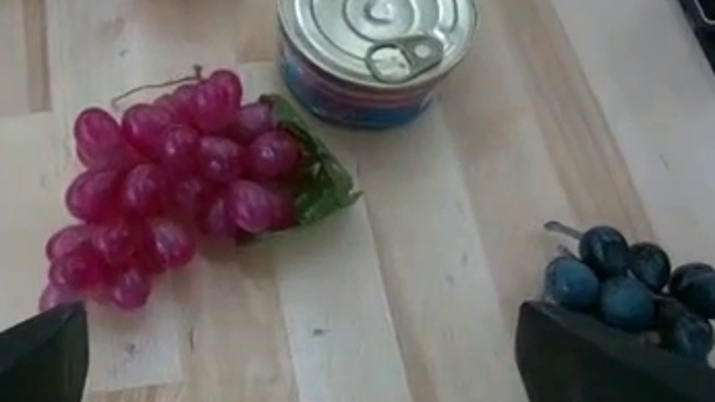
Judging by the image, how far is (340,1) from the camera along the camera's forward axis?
0.29 m

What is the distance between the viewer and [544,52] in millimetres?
347

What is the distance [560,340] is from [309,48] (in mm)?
200

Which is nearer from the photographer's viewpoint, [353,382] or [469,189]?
[353,382]

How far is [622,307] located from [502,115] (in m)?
0.11

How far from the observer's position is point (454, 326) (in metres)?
0.28

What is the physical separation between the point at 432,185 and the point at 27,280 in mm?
178

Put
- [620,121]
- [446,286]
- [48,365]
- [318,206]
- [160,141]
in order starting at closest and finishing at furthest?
[48,365] → [160,141] → [318,206] → [446,286] → [620,121]

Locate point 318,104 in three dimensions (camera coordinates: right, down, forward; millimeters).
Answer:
(-18, -42, 296)

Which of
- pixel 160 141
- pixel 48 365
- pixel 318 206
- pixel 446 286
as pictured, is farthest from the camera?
pixel 446 286

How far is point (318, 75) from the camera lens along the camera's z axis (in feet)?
0.92

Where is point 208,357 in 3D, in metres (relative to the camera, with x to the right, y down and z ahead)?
(-0.059, 0.062, 0.259)

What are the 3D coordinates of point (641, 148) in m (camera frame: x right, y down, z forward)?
(0.128, -0.024, 0.334)

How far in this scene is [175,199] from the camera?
0.24 metres

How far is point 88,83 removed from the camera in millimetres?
295

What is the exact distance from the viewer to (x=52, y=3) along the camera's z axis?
308 mm

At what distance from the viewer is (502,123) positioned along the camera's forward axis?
0.33 m

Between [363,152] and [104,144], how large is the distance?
0.387ft

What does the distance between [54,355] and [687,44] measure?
35.8 cm

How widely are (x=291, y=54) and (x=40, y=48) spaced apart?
4.77 inches

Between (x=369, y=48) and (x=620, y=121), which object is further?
(x=620, y=121)

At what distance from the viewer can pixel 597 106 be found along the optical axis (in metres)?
0.34

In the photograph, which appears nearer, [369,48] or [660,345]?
[660,345]
